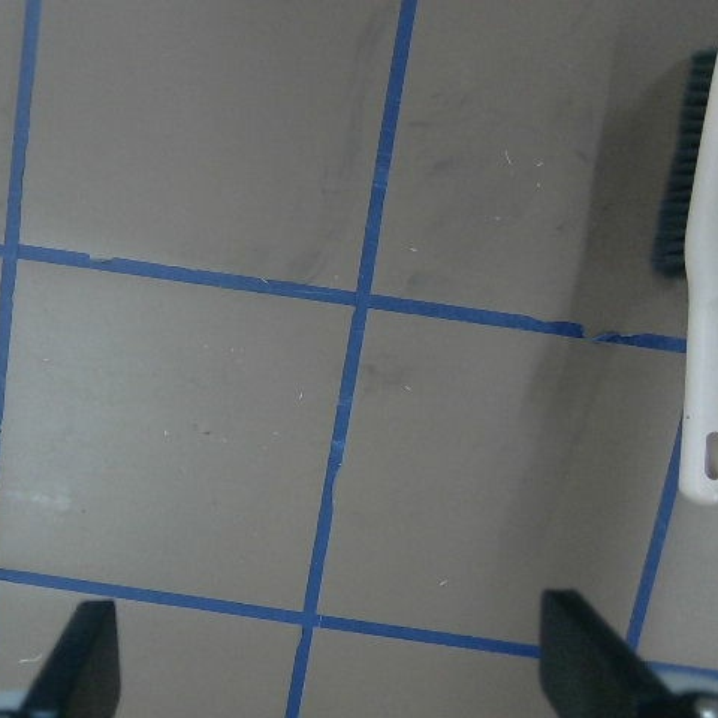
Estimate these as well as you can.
The fingertips would come level with the handle seen at (706, 425) after a forward move of 244 mm.
The lateral shift required before the jaws line up with the handle seen at (706, 425) is 238 mm right.
